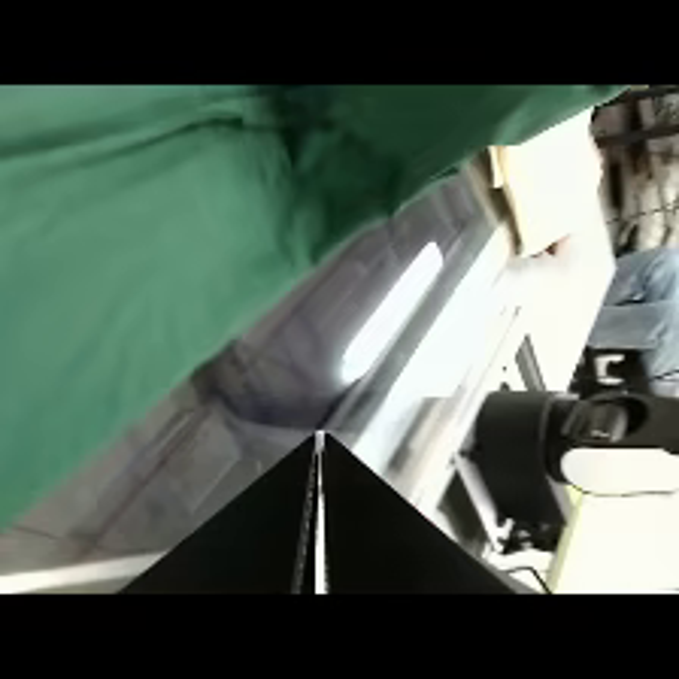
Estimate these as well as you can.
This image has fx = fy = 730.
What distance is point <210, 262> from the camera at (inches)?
19.6
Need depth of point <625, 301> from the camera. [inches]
89.9
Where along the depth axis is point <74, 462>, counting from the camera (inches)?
16.5
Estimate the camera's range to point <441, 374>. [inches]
28.3
